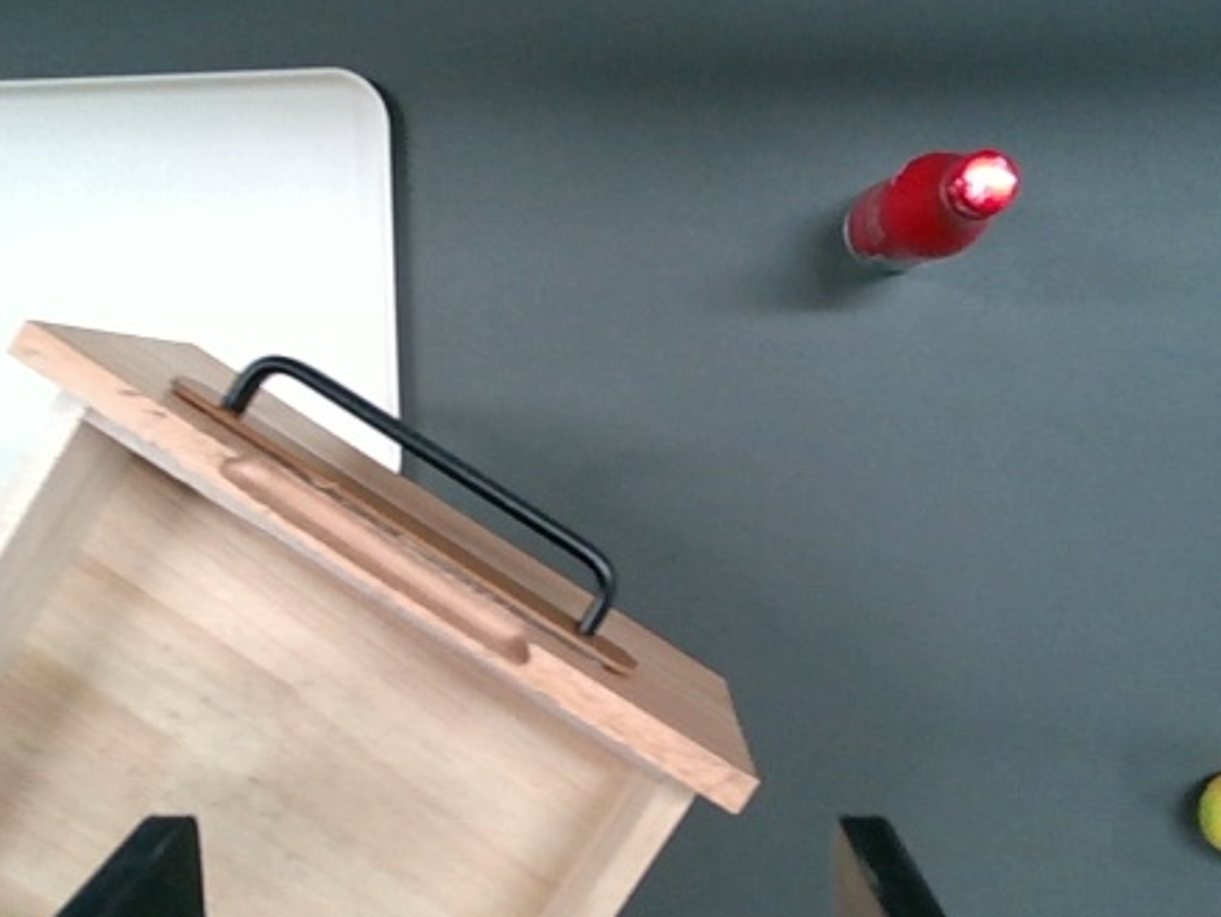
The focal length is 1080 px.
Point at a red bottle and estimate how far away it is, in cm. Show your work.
Pixel: (940, 202)
Endpoints: (906, 168), (960, 249)
Apparent size = √((960 - 906)² + (249 - 168)²) = 97 px
Physical size ≈ 4.8 cm
Depth = focal length × physical size / apparent size = 1080 × 4.8 / 97 = 53.4 cm
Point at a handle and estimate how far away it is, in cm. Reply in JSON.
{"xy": [422, 447], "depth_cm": 41.1}
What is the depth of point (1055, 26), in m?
0.631
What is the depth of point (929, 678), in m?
0.676
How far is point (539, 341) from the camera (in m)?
0.665
